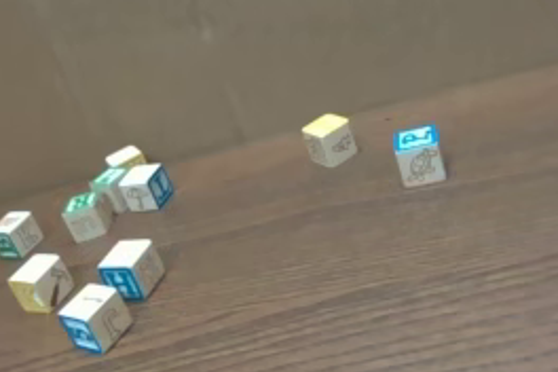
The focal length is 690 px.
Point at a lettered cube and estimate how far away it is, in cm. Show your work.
Position in the image: (96, 315)
Endpoints: (73, 341), (119, 295)
Span in pixels = sqrt((119 - 73)**2 + (341 - 295)**2) = 65 px
Real span ~ 4.2 cm
Depth = focal length * real span / span in pixels = 690 * 4.2 / 65 = 44.6 cm
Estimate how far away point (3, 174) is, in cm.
73.9
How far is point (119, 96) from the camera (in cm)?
66.5
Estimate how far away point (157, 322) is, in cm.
44.9
